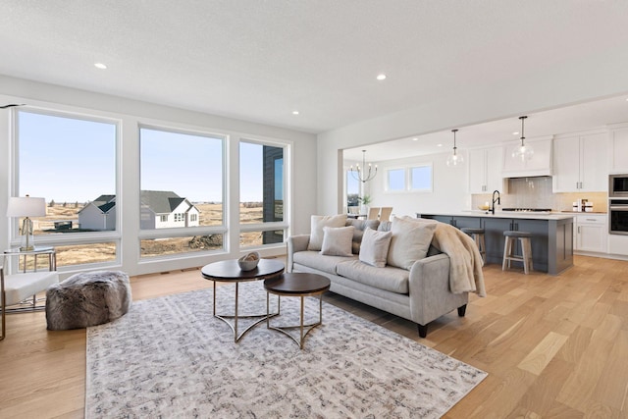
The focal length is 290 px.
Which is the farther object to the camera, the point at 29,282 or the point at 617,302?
the point at 617,302

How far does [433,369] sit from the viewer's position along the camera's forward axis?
80.7 inches

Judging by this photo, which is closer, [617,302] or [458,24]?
[458,24]

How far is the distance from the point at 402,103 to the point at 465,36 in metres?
1.84

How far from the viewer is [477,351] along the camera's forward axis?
2.30m

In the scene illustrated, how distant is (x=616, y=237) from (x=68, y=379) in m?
8.59

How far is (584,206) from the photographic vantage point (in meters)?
6.42

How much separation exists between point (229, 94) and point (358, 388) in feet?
13.1

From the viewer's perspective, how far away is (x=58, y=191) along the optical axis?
4094mm

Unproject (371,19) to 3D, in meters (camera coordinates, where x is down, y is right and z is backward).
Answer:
(-1.62, 0.49, -2.46)

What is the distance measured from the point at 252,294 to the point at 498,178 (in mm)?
7018

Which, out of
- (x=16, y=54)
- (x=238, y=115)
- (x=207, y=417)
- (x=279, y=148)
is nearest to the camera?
(x=207, y=417)

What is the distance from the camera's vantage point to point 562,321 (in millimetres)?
2875

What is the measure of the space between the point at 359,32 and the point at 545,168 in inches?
250

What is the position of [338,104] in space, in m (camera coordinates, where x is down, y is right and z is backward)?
(-1.68, 0.39, -4.64)

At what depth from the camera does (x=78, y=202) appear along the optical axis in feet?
13.9

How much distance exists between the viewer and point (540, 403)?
5.64 feet

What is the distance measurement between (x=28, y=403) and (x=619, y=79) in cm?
553

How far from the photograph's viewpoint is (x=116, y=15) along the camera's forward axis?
2.43m

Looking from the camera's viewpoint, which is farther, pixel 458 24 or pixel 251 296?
pixel 251 296

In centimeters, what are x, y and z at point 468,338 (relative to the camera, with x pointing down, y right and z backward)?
(113, 135, -254)

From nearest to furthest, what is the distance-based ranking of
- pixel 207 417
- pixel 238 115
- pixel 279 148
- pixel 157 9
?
pixel 207 417, pixel 157 9, pixel 238 115, pixel 279 148

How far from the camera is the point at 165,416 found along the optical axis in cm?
159
